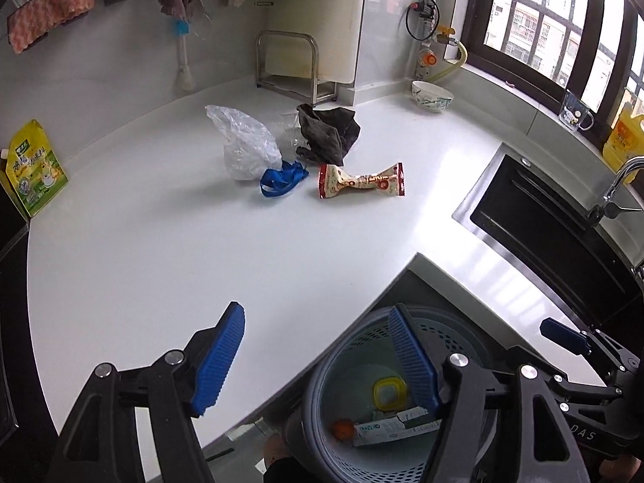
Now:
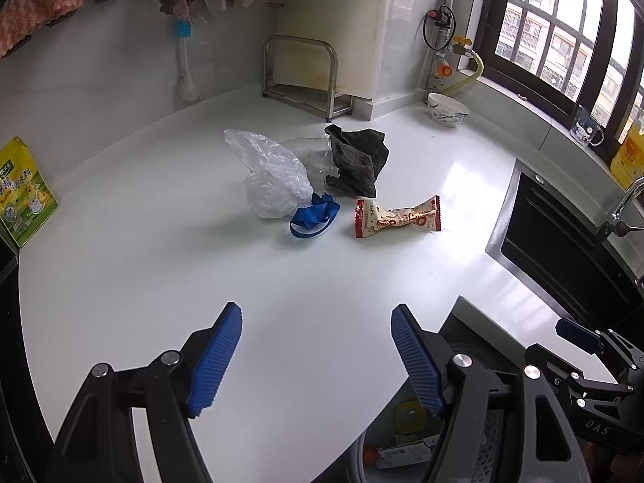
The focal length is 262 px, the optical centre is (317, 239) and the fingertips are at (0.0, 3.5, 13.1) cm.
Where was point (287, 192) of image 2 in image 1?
[257, 157]
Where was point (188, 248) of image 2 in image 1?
[174, 207]
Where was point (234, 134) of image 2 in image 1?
[214, 109]
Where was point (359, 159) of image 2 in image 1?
[324, 130]
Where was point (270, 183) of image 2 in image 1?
[243, 149]
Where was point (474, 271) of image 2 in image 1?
[436, 233]
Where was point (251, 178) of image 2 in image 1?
[228, 146]
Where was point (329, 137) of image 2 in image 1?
[299, 112]
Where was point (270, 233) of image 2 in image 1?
[245, 194]
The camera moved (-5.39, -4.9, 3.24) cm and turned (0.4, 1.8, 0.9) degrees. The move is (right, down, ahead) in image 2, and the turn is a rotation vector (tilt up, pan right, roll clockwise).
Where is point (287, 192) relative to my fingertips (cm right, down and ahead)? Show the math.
In image 1: (257, 157)
Lens distortion: too large to triangulate
Estimated depth ≈ 27.3 cm
Right of the camera = (x − centre x) × depth ÷ focal length = (287 − 317) × 27.3 ÷ 262 = -3.1 cm
Down from the camera = (y − centre y) × depth ÷ focal length = (192 − 239) × 27.3 ÷ 262 = -4.9 cm
Offset = (right, down, depth) − fingertips = (-3.1, -4.9, 27.3) − (0.0, 3.5, 13.1) = (-3.1, -8.4, 14.2) cm
Is that point where the fingertips would close? no
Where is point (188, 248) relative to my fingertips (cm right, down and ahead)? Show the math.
In image 1: (174, 207)
Lens distortion: too large to triangulate
Estimated depth ≈ 28.0 cm
Right of the camera ≈ -15.0 cm
Down from the camera ≈ 1.0 cm
Offset = (right, down, depth) − fingertips = (-15.0, 1.0, 28.0) − (0.0, 3.5, 13.1) = (-15.0, -2.5, 14.9) cm
Is that point where the fingertips would close? no
